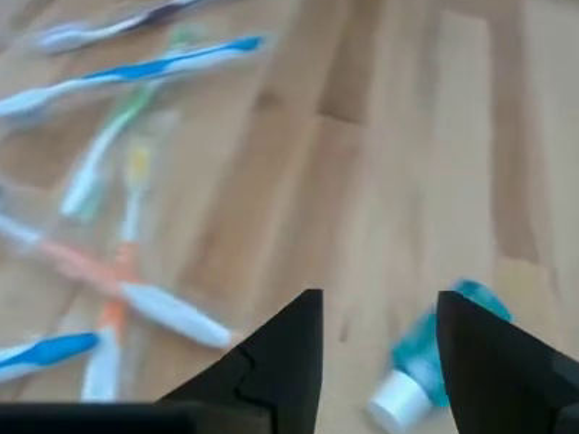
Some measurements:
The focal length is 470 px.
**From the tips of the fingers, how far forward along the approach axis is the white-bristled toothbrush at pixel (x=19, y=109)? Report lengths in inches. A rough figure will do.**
roughly 8 inches

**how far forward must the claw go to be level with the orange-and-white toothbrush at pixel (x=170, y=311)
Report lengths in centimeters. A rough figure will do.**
roughly 11 centimeters

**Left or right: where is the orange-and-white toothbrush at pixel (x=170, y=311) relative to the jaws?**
left

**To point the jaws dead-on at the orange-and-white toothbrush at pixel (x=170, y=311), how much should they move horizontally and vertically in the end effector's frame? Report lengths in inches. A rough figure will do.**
left by 4 inches, then down by 3 inches

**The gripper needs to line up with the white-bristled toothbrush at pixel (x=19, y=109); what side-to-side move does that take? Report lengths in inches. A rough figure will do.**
left by 8 inches

